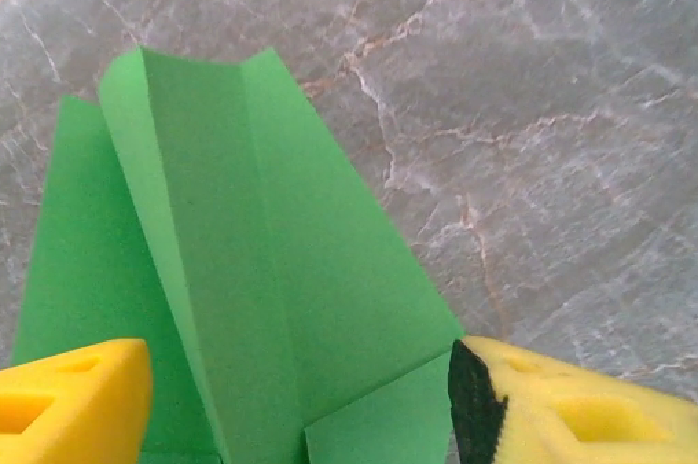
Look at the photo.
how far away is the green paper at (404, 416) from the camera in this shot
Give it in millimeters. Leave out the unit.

141

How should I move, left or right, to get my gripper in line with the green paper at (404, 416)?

right

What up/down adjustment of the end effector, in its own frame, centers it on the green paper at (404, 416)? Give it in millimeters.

down: 49

